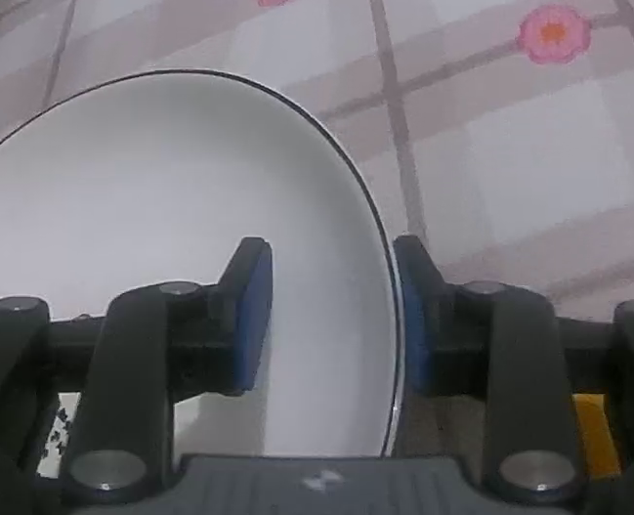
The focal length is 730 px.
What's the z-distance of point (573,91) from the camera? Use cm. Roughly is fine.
18
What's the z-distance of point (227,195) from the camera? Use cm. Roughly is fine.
18
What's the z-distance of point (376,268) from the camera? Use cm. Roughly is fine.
14
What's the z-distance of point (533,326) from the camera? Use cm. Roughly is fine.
9
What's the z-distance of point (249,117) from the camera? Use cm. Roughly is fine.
18
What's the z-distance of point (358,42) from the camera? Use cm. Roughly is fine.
22
